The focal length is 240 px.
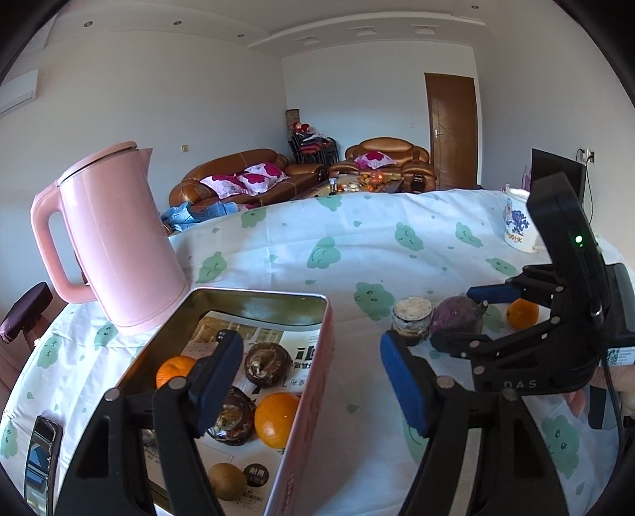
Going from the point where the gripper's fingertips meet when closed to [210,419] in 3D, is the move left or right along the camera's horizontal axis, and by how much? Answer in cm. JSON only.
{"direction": "left", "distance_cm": 3.4}

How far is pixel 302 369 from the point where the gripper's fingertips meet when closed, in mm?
78

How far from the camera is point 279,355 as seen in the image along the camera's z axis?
18.6 cm

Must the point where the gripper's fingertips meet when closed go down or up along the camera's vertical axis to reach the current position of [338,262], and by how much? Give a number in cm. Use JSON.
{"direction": "up", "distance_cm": 4.7}

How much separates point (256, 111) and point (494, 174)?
3843 millimetres

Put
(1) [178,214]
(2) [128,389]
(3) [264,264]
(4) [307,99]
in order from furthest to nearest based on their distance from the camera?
(4) [307,99]
(1) [178,214]
(3) [264,264]
(2) [128,389]

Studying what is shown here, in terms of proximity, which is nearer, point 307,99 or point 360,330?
point 360,330

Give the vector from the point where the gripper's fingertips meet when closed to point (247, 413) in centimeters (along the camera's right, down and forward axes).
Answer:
(-4.2, 6.1, 0.9)

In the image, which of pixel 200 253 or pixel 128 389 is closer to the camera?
pixel 128 389

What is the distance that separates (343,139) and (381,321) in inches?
172.75

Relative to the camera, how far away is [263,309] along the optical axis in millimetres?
234

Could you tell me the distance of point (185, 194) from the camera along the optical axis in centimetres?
212.7

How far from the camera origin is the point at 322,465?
0.404ft

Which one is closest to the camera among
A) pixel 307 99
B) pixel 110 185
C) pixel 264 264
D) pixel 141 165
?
pixel 110 185

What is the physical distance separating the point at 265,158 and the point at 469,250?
11.030 feet

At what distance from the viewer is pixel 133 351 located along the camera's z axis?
8.73 inches

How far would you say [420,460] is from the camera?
0.367 feet

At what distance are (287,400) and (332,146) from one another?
4.314 metres

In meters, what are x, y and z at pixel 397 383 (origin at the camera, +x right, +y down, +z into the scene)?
(0.035, 0.045, 0.086)

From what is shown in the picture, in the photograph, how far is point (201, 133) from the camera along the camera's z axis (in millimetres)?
2427

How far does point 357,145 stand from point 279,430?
4109mm

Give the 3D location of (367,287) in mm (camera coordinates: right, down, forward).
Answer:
(68, 19, 282)

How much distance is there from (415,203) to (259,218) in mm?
276

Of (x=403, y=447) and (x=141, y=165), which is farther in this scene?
(x=141, y=165)

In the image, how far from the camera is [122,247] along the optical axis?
0.215 metres

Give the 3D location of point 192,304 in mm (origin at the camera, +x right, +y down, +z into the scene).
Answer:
(-125, 35, 235)

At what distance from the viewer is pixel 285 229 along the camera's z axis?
0.382 m
